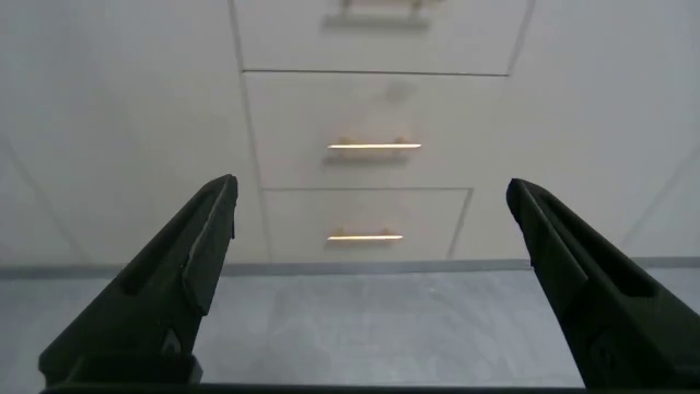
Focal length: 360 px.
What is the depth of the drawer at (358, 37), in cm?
50.1
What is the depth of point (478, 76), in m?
0.535
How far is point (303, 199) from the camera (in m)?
0.661
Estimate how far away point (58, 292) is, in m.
0.808
